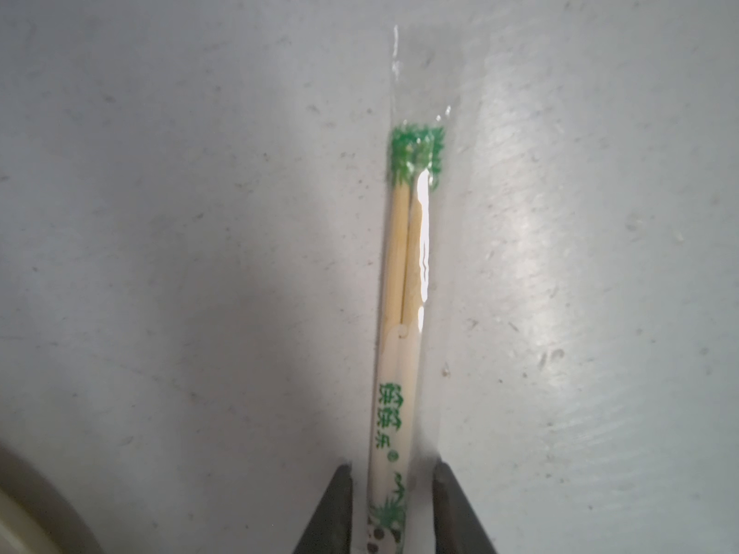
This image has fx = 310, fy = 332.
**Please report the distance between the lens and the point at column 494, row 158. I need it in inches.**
3.0 inches from the camera.

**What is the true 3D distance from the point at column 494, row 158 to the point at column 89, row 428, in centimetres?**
Looks like 13.6 centimetres.

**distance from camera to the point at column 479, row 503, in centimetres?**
It's about 9.1 centimetres away.

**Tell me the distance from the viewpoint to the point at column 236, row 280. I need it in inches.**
Roughly 3.3 inches from the viewpoint.

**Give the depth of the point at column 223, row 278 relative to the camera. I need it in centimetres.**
It's about 8.4 centimetres away.

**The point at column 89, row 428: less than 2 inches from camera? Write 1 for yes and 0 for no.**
0

